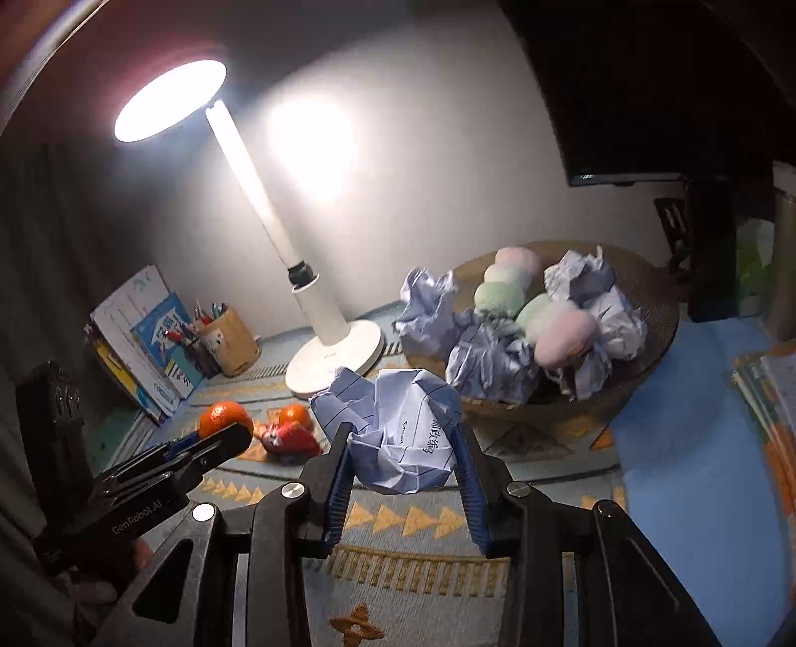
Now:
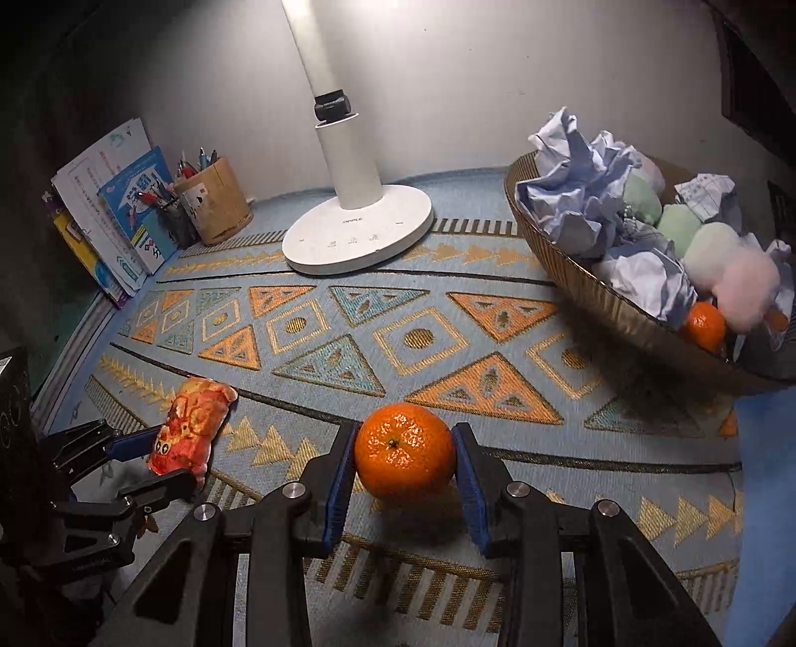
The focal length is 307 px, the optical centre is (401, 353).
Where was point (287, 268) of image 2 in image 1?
[291, 394]
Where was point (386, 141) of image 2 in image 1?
[346, 288]
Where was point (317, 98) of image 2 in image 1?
[289, 270]
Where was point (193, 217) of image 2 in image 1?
[215, 355]
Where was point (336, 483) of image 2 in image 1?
on the gripper
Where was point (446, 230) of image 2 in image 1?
[391, 353]
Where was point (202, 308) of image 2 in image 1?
hidden
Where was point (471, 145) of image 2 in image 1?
[405, 279]
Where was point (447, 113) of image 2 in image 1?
[381, 259]
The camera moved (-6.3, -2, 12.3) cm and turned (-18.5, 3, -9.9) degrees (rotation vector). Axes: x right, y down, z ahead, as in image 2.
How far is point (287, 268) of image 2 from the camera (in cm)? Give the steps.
Same point in image 1: (291, 394)
Lens distortion: too large to triangulate
Depth ≈ 28.7 cm
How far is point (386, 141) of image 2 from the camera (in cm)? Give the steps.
Same point in image 1: (346, 288)
Lens distortion: too large to triangulate
Depth ≈ 29.9 cm
